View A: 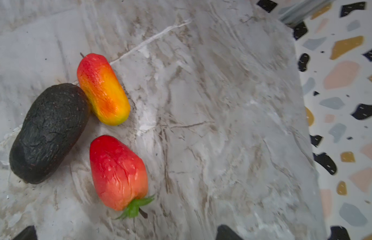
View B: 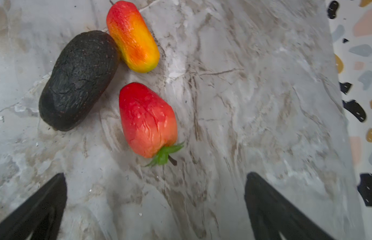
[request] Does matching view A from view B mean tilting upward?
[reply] yes
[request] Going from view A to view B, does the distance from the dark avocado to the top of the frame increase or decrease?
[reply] decrease
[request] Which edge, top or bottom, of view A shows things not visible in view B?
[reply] top
